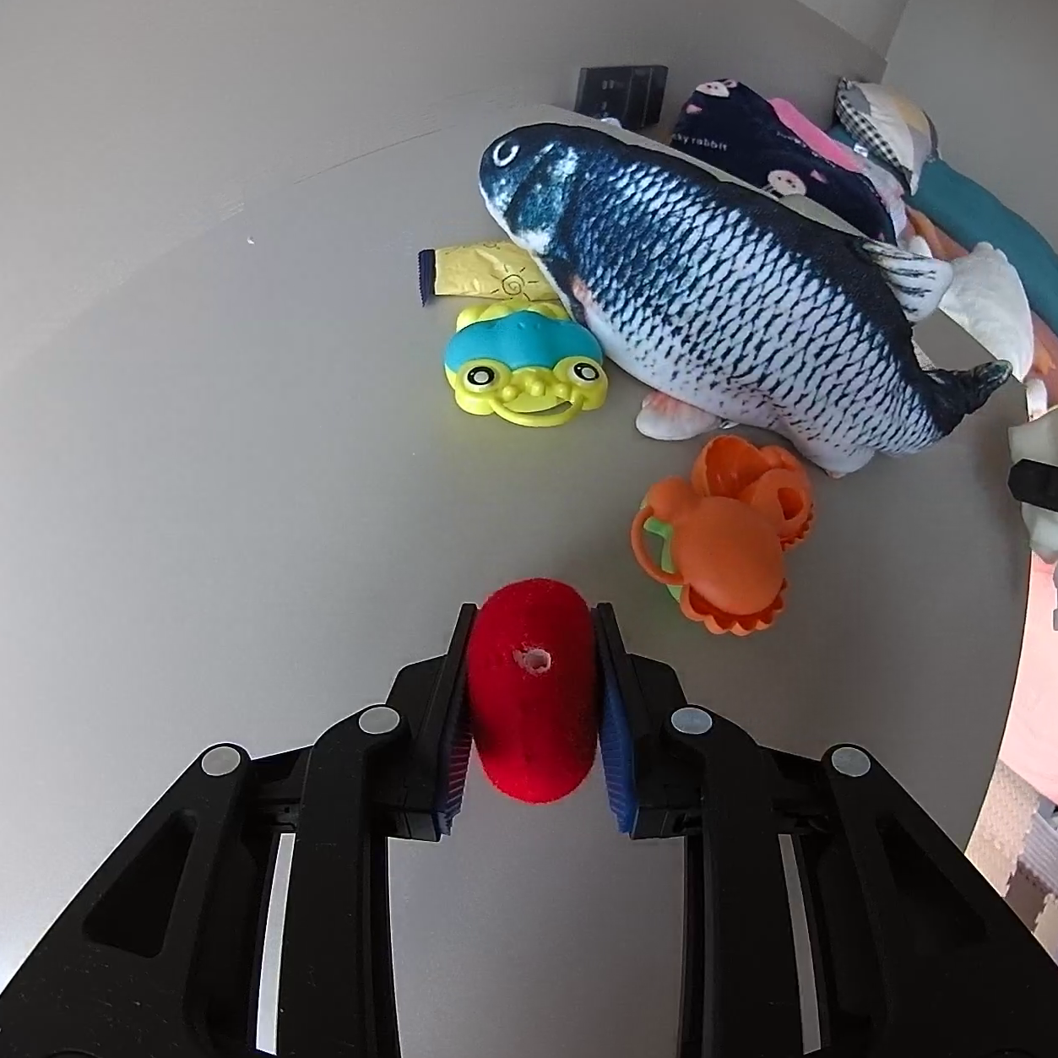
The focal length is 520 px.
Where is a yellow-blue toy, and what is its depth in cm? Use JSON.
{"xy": [529, 366], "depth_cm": 16.3}
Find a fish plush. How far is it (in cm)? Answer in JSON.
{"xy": [746, 309], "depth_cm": 14.1}
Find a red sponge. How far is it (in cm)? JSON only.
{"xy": [529, 648], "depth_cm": 8.8}
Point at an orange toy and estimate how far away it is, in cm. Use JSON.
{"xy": [727, 527], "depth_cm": 13.9}
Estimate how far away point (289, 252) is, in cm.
22.7
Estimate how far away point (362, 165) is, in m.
0.285
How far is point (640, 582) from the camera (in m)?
0.159
